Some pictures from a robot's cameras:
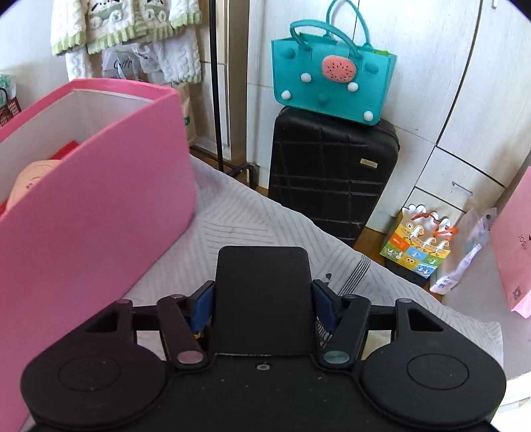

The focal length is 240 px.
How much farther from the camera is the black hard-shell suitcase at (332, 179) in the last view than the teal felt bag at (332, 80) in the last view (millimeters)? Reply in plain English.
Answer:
Around 192 mm deeper.
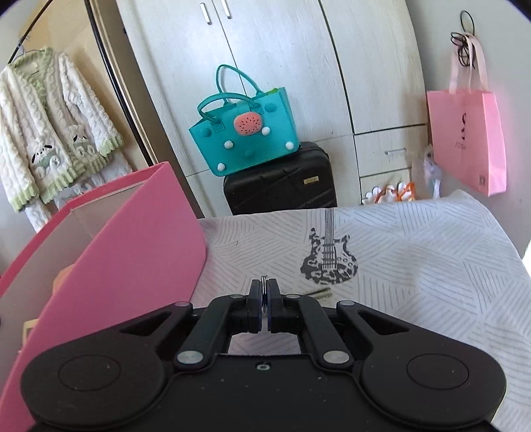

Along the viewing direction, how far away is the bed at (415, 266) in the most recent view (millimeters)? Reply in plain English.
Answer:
About 181 mm from the camera.
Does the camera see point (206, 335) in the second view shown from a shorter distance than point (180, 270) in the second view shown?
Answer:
yes
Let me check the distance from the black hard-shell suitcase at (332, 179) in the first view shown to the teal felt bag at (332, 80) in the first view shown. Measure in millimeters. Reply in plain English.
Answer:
That's roughly 292 mm.
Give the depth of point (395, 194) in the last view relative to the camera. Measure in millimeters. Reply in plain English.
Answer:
959 mm.
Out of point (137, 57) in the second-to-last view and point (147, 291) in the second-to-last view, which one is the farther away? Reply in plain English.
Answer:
Point (137, 57) in the second-to-last view, I'd say.
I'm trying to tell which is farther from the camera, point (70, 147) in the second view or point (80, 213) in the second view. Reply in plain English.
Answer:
Point (70, 147) in the second view is further away.
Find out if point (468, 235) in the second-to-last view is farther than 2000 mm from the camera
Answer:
no
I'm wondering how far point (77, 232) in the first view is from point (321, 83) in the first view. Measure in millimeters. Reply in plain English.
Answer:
Roughly 631 mm in a straight line.
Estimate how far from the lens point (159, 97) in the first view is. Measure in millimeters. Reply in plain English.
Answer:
It's 137 mm away.
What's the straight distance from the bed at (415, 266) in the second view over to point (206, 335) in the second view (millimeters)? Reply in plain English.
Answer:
Somewhere around 187 mm.
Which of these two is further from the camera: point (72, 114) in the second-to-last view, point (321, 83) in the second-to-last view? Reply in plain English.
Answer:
That would be point (321, 83) in the second-to-last view.
